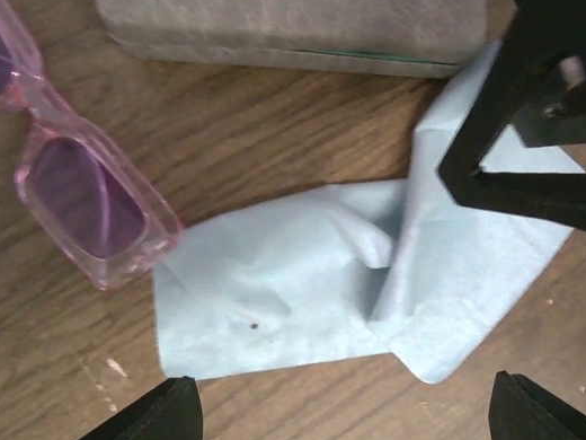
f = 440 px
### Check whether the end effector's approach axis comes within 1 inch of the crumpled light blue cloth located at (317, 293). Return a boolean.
False

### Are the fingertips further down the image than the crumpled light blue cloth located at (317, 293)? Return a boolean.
True.

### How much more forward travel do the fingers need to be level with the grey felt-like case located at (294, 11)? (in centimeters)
12.9 centimeters.

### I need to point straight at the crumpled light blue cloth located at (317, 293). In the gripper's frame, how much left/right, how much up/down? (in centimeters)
1.3 centimeters left, then 3.8 centimeters down.

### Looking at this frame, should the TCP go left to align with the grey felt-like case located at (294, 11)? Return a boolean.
True

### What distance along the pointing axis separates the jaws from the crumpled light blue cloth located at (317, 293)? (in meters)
0.106 meters.

